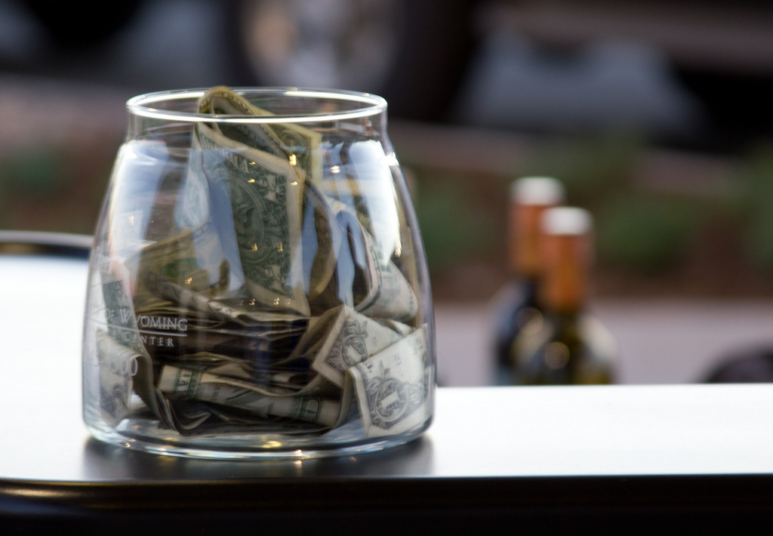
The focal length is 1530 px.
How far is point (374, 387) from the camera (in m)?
0.784
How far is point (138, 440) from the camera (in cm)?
80.1
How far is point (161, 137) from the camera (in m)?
0.812
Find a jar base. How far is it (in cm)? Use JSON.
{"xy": [242, 443], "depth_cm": 78.1}
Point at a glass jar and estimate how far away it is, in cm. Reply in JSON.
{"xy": [257, 281], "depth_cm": 76.5}
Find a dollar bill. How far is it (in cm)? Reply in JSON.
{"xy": [260, 217], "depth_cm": 77.3}
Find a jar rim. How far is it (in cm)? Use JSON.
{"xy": [291, 92], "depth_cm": 88.1}
